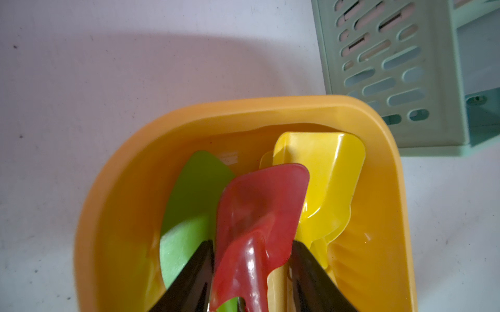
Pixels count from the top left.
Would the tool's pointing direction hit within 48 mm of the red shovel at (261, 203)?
yes
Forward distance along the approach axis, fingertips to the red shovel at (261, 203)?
0.4 in
